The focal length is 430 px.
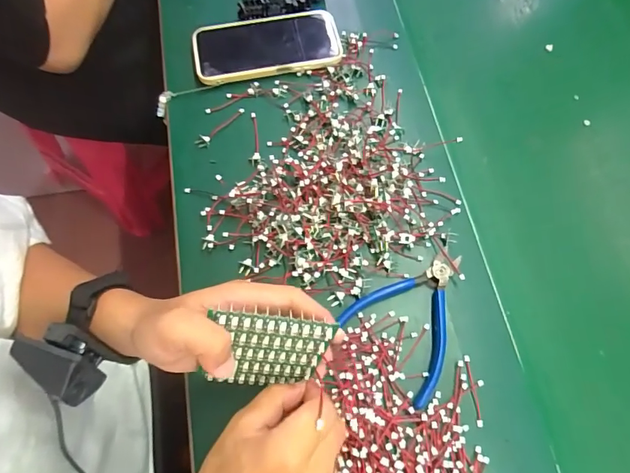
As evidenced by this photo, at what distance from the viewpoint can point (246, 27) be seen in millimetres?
513

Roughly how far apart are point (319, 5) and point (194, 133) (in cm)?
23.3

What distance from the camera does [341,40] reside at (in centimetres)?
51.1

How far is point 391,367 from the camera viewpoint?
37.8 cm

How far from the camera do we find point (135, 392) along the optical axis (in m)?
0.494

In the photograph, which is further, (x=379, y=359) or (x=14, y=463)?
(x=379, y=359)

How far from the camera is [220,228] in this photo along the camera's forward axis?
0.424m

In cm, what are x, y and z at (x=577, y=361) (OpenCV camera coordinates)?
(27.2, 12.9, 44.6)

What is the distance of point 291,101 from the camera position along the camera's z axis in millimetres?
485

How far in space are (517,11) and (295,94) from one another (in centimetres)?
32.0

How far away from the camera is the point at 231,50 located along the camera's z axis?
494mm

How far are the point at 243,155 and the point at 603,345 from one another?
424 mm

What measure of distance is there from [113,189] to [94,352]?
83.0cm

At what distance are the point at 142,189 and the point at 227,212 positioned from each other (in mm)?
682

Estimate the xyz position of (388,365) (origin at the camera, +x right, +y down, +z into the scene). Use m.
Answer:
(0.065, 0.115, 0.379)

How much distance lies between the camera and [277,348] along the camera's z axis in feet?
0.925

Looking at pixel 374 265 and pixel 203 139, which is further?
pixel 203 139

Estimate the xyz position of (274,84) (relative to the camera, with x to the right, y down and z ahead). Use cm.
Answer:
(-4.6, -17.5, 49.1)

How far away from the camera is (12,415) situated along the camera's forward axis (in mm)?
302

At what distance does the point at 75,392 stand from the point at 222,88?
0.347 m

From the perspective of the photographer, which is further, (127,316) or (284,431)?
(127,316)

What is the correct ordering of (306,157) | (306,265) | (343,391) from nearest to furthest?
(343,391), (306,265), (306,157)

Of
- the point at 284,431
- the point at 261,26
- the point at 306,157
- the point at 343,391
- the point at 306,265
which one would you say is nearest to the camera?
the point at 284,431
